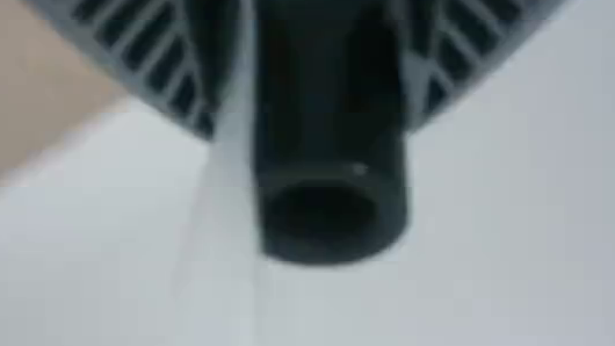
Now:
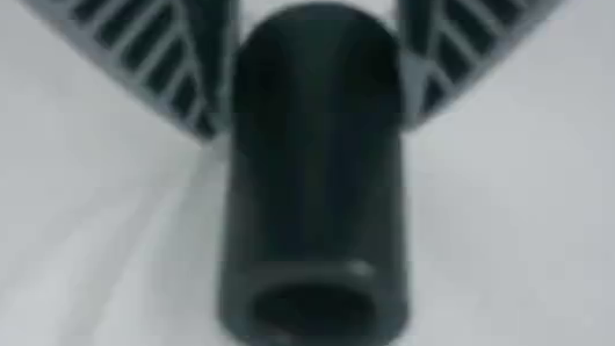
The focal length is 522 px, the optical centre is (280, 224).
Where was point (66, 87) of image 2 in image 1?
[53, 46]
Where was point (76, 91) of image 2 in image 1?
[60, 47]
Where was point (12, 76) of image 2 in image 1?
[11, 48]
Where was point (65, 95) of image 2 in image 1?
[53, 52]
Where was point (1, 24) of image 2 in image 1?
[1, 11]
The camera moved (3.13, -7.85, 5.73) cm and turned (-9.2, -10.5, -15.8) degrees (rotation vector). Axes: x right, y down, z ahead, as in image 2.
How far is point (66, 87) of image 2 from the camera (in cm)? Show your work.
Same point in image 1: (53, 46)
Lens distortion: small
With the camera's turn undone = (53, 46) rotated by (9.2, 10.5, 15.8) degrees = (214, -86)
Shift in y = -86 - 87 = -173 px
Pixels from centre = -86 - 224 = -310 px
Depth = (focal length × move down - pixels from centre × move ahead) / shift = (522 × (-7.85) - (-310) × 5.73) / (-173) = (-4097.7 - (-1776.3)) / (-173) = -2321.4 / (-173) = 13.4 cm
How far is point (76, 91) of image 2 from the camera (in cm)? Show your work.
Same point in image 1: (60, 47)
Lens distortion: small
With the camera's turn undone = (60, 47) rotated by (9.2, 10.5, 15.8) degrees = (221, -83)
Shift in y = -83 - 91 = -174 px
Pixels from centre = -83 - 224 = -307 px
Depth = (focal length × move down - pixels from centre × move ahead) / shift = (522 × (-7.85) - (-307) × 5.73) / (-174) = (-4097.7 - (-1759.11)) / (-174) = -2338.59 / (-174) = 13.4 cm
